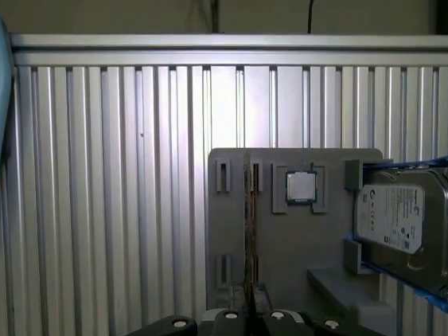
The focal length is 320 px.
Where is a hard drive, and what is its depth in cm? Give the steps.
Position in the image: (410, 231)
Endpoints: (412, 285), (415, 168)
Apparent size = √((415 − 412)² + (285 − 168)²) = 117 px
True size ≈ 10.0 cm
Depth = focal length × true size / apparent size = 320 × 10.0 / 117 = 27.4 cm
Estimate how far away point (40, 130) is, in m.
0.362
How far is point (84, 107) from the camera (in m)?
0.363
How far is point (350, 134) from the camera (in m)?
0.375
